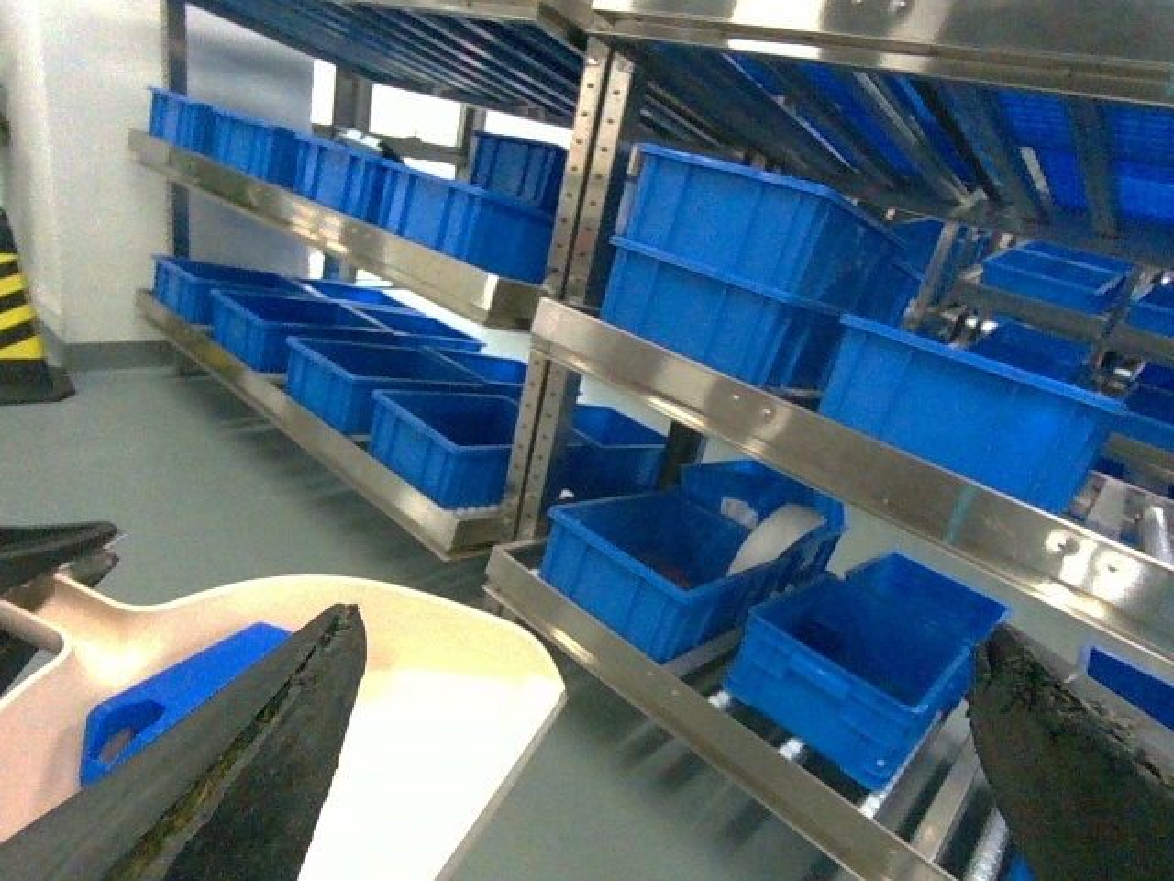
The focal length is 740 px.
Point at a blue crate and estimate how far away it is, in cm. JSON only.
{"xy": [1024, 432], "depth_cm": 91.7}
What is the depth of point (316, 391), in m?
2.010
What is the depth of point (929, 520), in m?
0.966
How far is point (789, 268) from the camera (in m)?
1.108
